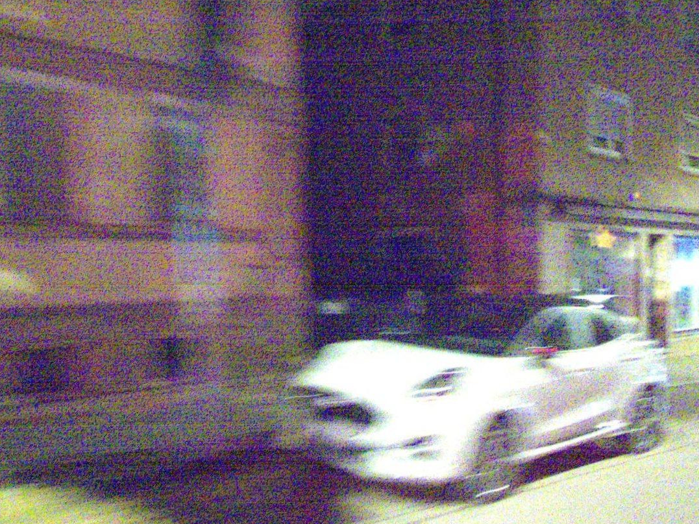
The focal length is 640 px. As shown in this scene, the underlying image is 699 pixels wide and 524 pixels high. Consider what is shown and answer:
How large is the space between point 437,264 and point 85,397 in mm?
9267

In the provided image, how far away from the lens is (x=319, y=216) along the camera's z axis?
58.2 ft

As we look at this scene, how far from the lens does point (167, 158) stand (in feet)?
25.1

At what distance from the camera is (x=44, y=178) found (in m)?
6.71

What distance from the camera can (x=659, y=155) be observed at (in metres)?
15.7

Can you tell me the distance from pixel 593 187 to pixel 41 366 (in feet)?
37.1

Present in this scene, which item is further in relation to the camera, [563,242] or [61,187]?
[563,242]

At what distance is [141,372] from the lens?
7186 mm

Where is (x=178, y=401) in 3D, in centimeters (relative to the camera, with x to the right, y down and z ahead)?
(-204, 160, 746)

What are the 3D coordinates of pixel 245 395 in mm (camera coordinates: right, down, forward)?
(-1330, 1638, 8065)

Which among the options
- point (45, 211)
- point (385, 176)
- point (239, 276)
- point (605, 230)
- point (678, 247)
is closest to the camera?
point (45, 211)

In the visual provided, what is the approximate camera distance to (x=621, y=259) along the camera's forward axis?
1542 centimetres

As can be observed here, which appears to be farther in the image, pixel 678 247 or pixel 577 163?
pixel 678 247

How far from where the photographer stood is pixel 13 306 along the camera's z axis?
6.37 metres

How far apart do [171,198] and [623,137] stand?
1109cm

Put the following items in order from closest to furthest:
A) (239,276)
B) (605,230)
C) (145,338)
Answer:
(145,338) < (239,276) < (605,230)

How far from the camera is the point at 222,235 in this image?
7.99 m

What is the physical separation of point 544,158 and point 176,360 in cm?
823

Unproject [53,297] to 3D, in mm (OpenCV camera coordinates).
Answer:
(-3169, 367, 6627)

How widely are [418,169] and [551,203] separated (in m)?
3.34

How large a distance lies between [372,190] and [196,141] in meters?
11.2

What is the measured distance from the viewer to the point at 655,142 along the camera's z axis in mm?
15585

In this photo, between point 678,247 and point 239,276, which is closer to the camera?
point 239,276
